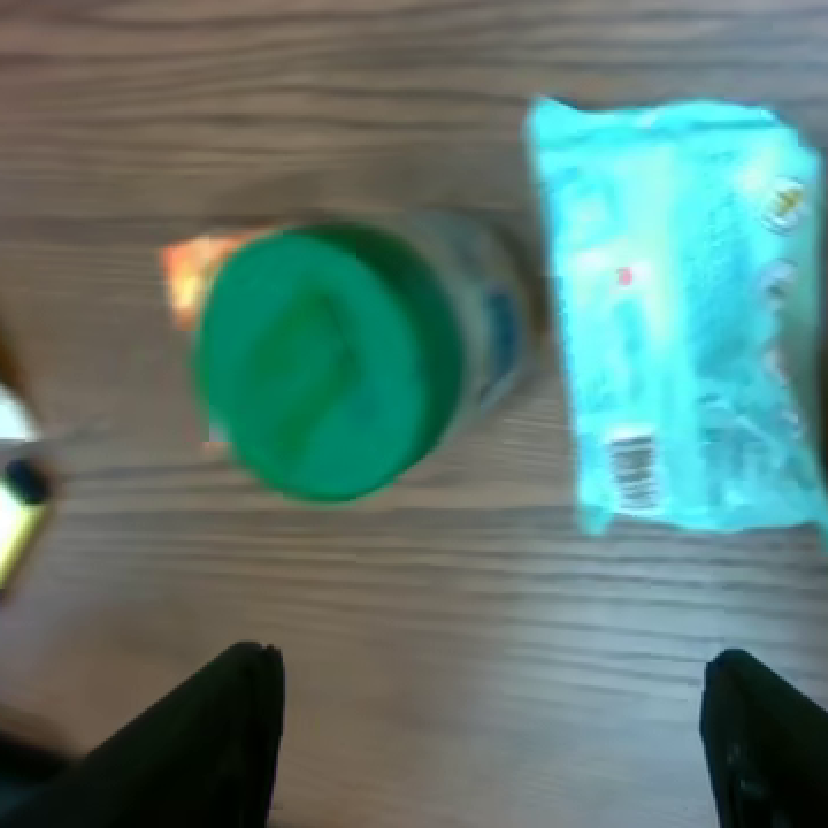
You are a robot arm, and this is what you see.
Tell me the horizontal and vertical moves to align the end effector with the teal packet @ (691, 323). Measure in centimetres.

Adjust 4.9 centimeters right and 1.2 centimeters up.

Looking down the gripper's axis, how far ahead of the tips is the teal packet @ (691, 323)? Measure in centimetres.

Still 11.1 centimeters.

